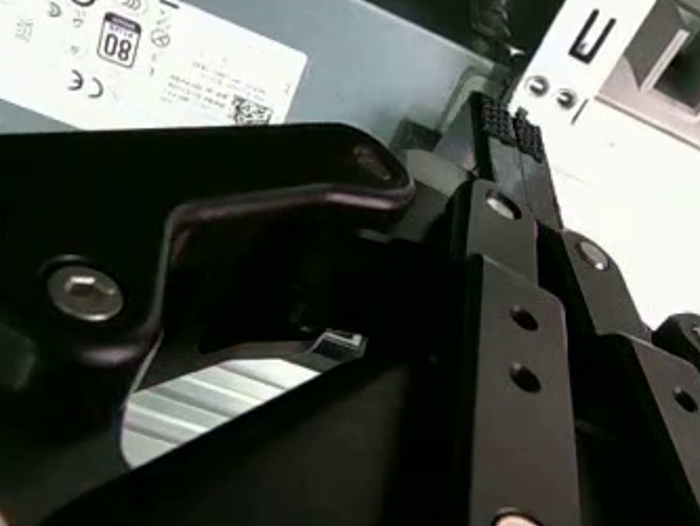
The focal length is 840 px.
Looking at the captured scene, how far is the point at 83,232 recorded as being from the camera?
0.084 metres

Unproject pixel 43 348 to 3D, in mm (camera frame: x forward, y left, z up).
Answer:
(72, 26, -7)

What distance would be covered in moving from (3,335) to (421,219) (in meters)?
0.068

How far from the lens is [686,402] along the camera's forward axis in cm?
10.2

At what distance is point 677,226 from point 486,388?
0.356 metres

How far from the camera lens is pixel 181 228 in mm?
93

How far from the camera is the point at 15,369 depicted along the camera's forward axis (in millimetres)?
74

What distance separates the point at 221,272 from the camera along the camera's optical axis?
4.10 inches

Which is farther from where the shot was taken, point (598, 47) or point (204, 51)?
point (204, 51)

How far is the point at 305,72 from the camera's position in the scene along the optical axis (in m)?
0.205

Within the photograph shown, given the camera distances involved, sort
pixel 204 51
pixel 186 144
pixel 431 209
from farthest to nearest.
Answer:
pixel 204 51
pixel 431 209
pixel 186 144

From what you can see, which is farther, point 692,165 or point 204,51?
point 692,165

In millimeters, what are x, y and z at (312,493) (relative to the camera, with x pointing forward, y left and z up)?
(73, 3, -20)

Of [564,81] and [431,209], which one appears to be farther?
[564,81]

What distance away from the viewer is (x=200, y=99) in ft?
0.695

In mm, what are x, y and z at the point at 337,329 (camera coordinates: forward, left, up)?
(117, 2, -9)

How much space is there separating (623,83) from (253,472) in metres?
0.326

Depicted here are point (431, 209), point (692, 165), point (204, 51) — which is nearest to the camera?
point (431, 209)

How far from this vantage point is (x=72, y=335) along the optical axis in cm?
7.4

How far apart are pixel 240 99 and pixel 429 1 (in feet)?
0.175

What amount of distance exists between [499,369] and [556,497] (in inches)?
0.67

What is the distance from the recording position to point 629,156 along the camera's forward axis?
0.384 meters

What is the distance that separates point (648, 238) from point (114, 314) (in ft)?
1.230
